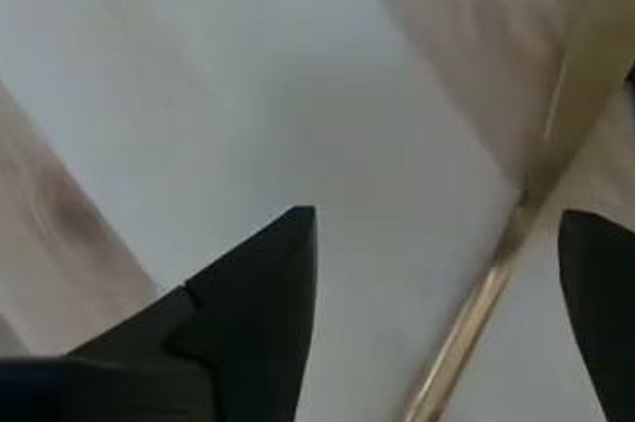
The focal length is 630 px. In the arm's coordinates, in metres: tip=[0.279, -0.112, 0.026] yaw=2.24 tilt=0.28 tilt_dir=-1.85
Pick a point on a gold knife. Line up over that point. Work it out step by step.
Gold knife: pixel (587, 120)
Where the gripper would land: (449, 194)
Gap right in the image ≈ 0.029 m
Gap up in the image ≈ 0.017 m
Image right, in the arm's axes = (cos(yaw), sin(yaw)) = (cos(2.24), sin(2.24)) = (-0.620, 0.784)
Image up, in the arm's axes = (-sin(yaw), cos(yaw)) = (-0.784, -0.620)
Move = gap right * image right + gap up * image up = 0.029 * (-0.620, 0.784) + 0.017 * (-0.784, -0.620) = (-0.031, 0.012) m
Goal = tip + move = (0.279, -0.112) + (-0.031, 0.012) = (0.248, -0.100) m
Length of the move = sqrt((-0.031)^2 + 0.012^2) = 0.033 m
Lined up already (within 0.02 m)? 0.033 >= 0.02, so no
